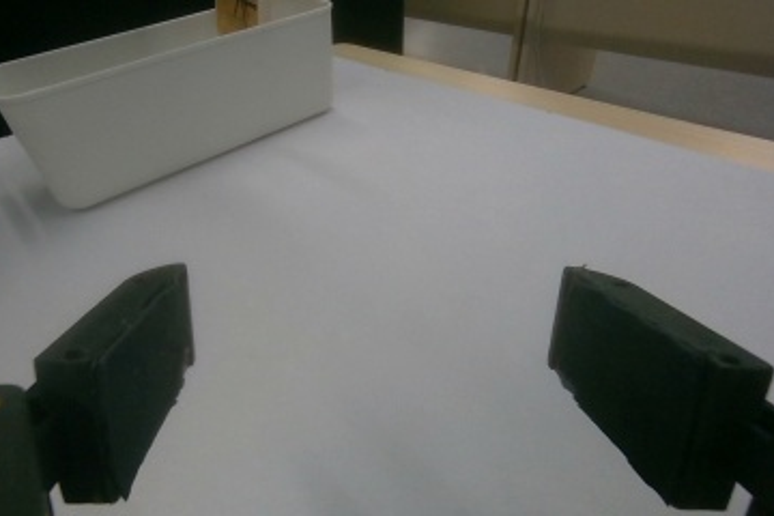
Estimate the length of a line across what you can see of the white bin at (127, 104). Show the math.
Actual size ≈ 25.8 cm
Edge pixels: (19, 141), (329, 61)
Size in pixels = sqrt((329 - 19)^2 + (141 - 61)^2) = 320 px
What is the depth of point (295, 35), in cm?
39.2
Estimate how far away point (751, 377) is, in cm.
6.4
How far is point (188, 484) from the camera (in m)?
0.190
